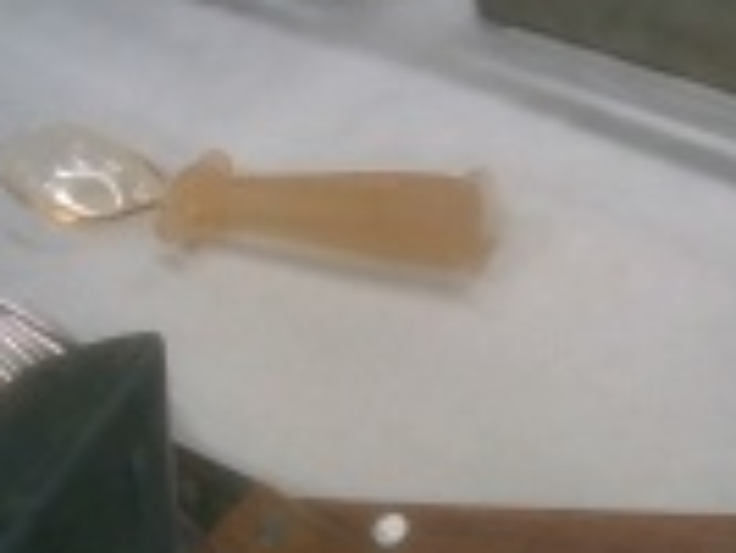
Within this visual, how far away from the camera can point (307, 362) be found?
0.800 feet

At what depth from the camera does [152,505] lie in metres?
0.095

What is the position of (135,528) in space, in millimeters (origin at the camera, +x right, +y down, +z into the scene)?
(-17, 19, 91)

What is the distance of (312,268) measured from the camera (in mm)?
264

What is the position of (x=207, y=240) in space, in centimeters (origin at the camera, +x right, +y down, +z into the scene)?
(-3.6, -0.8, 28.2)

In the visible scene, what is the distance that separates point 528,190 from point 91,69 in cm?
15.4

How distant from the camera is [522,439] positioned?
0.214 m

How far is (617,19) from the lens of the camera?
277 mm

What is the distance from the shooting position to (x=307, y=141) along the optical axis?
302mm

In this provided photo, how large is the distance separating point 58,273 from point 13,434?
0.698 feet

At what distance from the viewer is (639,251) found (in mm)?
239

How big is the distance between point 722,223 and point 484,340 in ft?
0.177

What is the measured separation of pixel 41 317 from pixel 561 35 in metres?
0.140

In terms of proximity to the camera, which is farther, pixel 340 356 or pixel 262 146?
pixel 262 146

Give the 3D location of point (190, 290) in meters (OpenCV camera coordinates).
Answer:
(-0.039, 0.003, 0.271)

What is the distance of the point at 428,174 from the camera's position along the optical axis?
27.8 cm

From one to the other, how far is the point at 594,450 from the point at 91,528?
13.9cm

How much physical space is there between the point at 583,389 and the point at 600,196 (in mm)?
54

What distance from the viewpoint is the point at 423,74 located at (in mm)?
307
